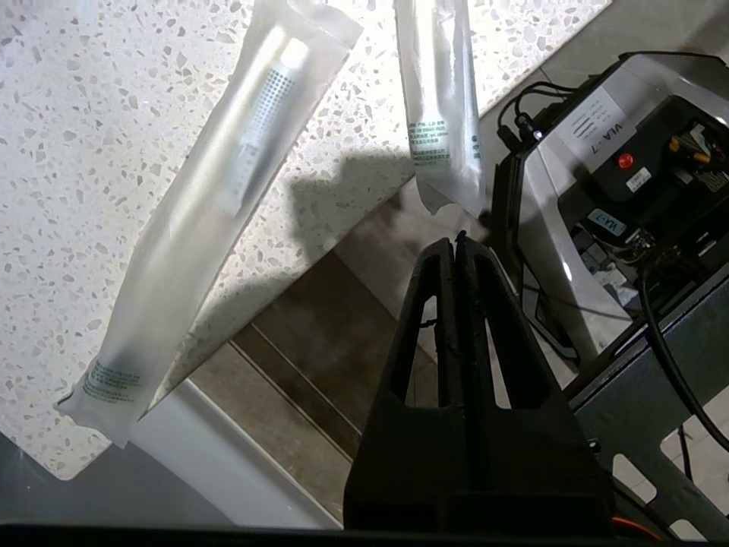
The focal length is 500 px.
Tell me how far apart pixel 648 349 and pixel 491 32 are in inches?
6.61

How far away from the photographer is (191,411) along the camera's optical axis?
1.612 feet

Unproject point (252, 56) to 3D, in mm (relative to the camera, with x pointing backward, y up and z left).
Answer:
(-205, 87, 44)

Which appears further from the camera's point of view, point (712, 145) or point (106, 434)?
point (712, 145)

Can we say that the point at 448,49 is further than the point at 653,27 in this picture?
No

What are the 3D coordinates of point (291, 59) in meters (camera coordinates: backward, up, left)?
(-0.203, 0.085, 0.028)

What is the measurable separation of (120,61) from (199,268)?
90mm

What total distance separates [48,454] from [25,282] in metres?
0.09

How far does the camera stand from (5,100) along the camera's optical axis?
221 millimetres

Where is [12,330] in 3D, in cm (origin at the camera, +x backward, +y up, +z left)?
(-24.4, -2.7, 16.1)

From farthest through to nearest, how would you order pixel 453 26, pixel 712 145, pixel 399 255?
pixel 399 255, pixel 712 145, pixel 453 26

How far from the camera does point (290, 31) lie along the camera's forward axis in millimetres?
204

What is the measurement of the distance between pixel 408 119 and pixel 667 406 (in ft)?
0.62

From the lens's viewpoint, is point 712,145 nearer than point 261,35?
No

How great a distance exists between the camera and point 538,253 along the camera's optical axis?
0.80 meters

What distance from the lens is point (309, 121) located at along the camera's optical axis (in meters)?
0.21

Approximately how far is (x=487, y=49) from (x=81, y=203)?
18.6 centimetres

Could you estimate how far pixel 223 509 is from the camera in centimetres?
52.1

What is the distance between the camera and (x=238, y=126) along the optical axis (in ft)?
0.69

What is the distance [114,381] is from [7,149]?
108mm

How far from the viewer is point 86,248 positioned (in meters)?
0.23

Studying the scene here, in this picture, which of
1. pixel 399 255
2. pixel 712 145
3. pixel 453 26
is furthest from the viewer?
pixel 399 255

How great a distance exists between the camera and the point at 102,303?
23.8cm
